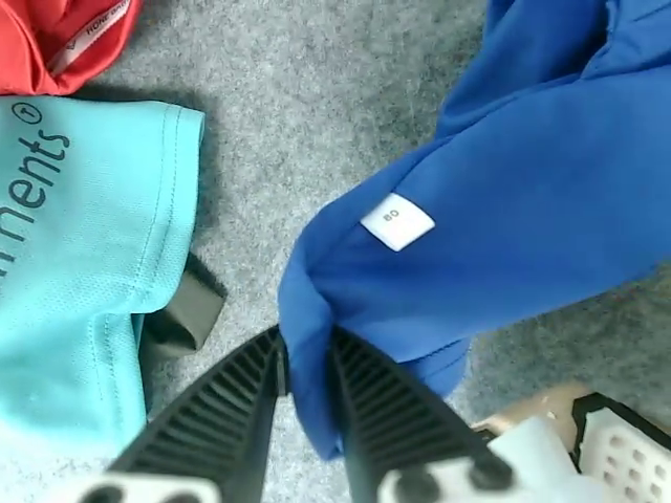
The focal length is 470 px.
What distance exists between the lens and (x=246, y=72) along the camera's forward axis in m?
0.217

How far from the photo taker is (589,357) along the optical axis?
0.211m

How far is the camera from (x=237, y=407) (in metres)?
0.097

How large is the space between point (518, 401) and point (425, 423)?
0.151 meters

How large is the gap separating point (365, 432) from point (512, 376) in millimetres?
151

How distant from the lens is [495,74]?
16.4cm

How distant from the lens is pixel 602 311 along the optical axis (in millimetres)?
207

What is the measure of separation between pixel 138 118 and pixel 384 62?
0.360ft

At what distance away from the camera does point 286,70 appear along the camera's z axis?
8.40 inches

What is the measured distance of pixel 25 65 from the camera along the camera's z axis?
167 mm

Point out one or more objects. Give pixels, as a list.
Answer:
- small white tag (397,220)

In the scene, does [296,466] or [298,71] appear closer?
[298,71]

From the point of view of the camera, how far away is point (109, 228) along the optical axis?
0.194 meters

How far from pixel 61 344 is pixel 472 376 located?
178mm

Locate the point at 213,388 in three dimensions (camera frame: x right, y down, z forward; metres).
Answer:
(-0.026, 0.029, 0.101)

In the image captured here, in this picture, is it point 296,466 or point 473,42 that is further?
point 296,466

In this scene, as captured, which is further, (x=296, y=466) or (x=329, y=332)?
(x=296, y=466)

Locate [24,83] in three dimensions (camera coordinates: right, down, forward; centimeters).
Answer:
(-11.1, -6.1, 16.9)
